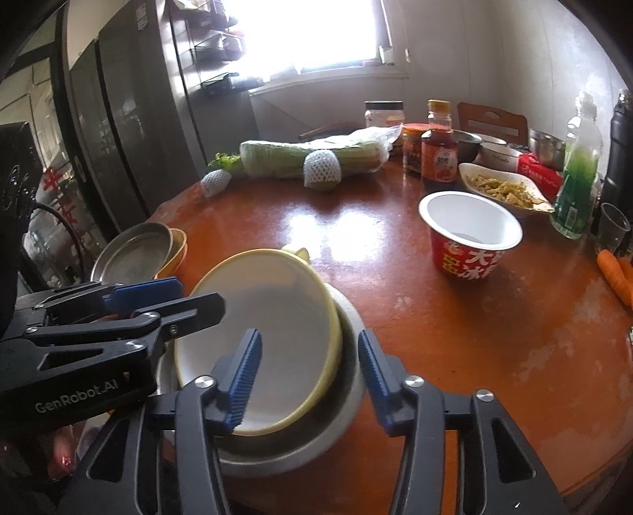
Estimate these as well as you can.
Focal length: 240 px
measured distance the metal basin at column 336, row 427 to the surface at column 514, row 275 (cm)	23.8
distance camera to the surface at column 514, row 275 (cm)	19.6
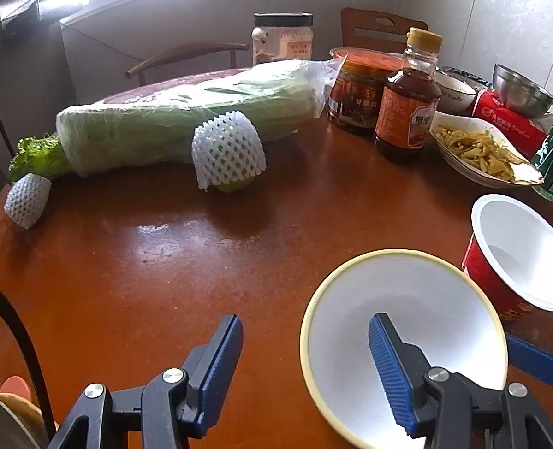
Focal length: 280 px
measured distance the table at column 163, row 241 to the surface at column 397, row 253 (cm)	17.5
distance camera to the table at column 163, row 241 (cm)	22.0
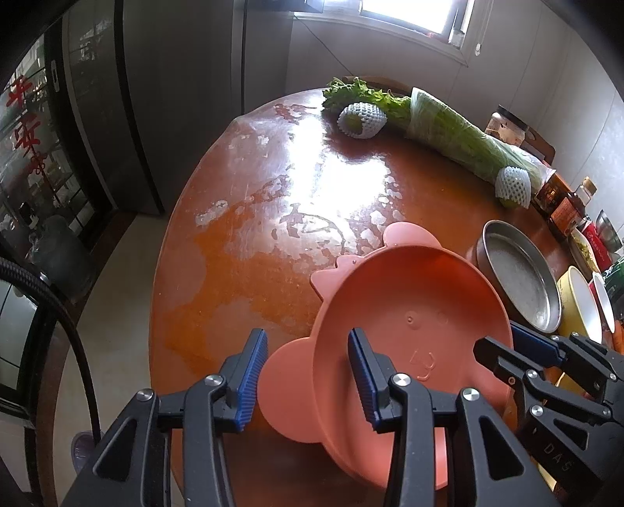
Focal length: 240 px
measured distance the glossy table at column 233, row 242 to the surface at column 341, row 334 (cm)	10.0
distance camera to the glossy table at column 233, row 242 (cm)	16.7
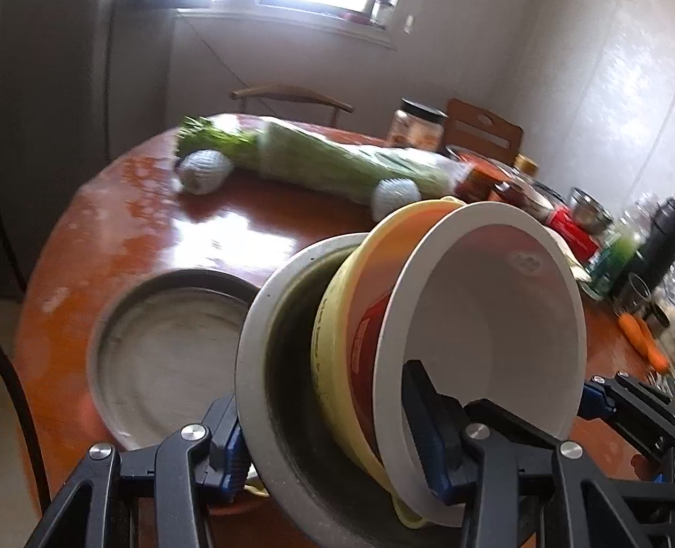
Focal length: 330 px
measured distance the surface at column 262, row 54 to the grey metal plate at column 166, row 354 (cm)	131.8
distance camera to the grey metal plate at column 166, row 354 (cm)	18.3
